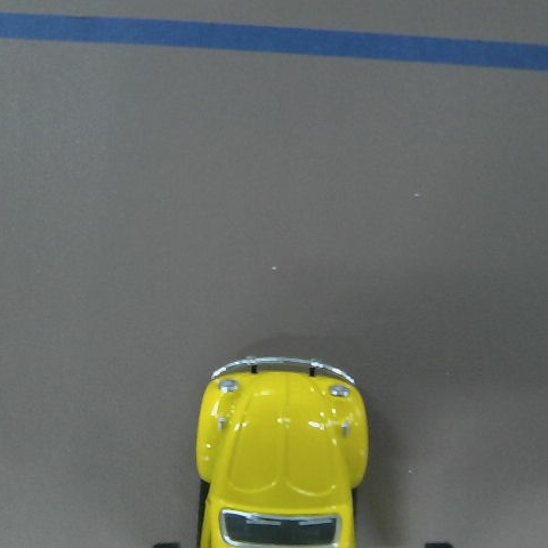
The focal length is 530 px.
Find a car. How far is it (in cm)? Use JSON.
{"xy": [281, 428], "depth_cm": 14.3}
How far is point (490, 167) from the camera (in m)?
0.181
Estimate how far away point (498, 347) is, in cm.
17.1
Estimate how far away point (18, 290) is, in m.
0.175
